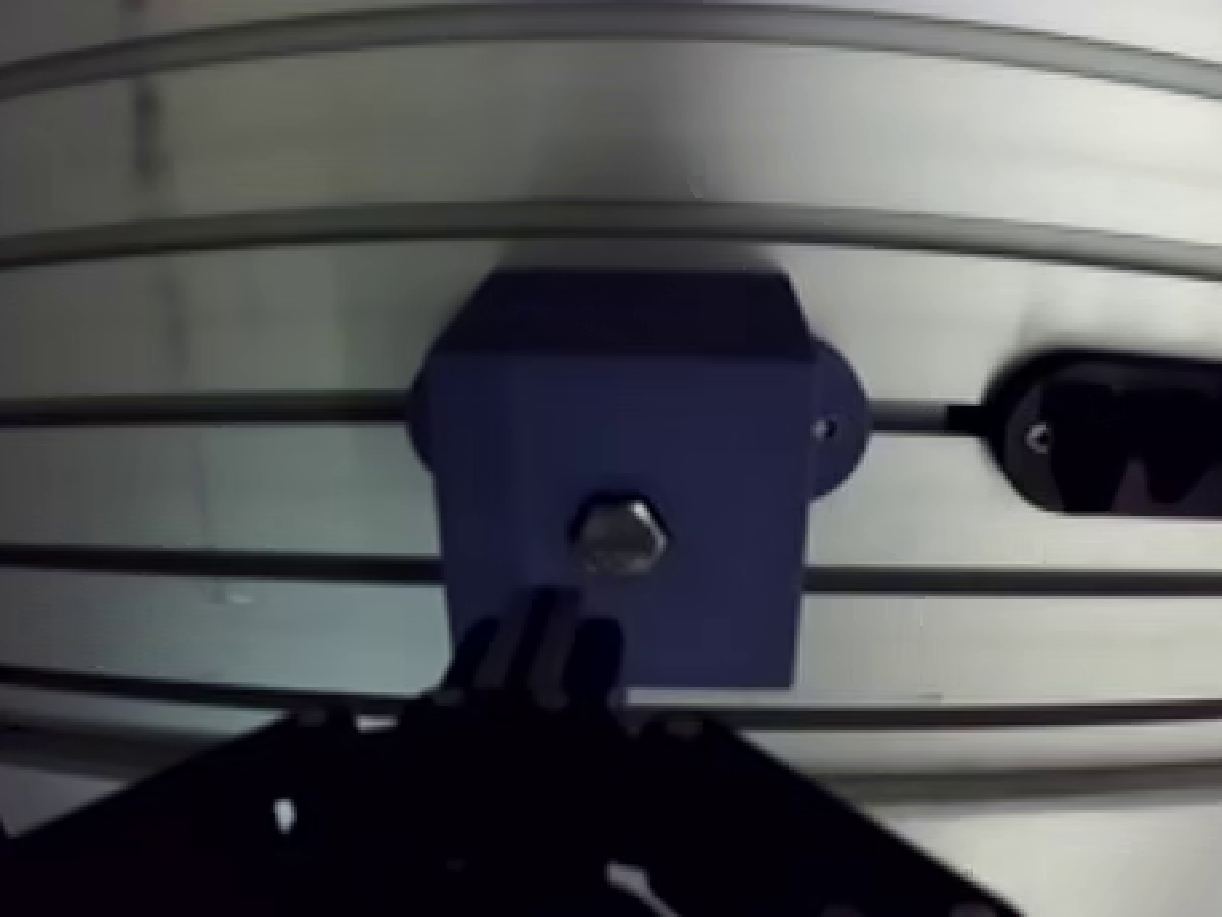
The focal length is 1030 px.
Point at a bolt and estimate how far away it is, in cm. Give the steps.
Position in the image: (619, 536)
Opposite edges: (573, 537), (667, 537)
Span in the image = 667 − 573 = 94 px
Real span ≈ 1.9 cm
Depth = focal length × real span ÷ span in the image = 1030 × 1.9 ÷ 94 = 20.8 cm
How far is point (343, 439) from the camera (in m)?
0.266
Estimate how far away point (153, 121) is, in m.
0.222
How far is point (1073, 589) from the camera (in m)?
0.299
